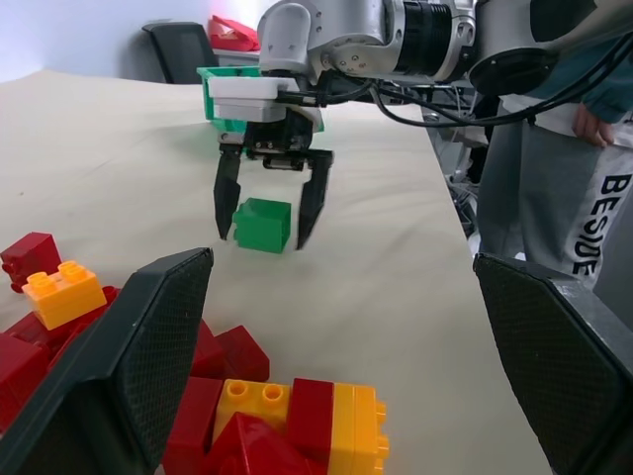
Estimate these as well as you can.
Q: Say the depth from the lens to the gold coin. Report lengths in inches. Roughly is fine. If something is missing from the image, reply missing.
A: missing
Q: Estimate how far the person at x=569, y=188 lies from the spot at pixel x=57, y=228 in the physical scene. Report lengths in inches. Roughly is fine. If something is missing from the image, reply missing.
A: They're about 37 inches apart.
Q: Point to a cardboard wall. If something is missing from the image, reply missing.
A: missing
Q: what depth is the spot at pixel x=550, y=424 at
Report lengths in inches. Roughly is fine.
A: 3 inches.
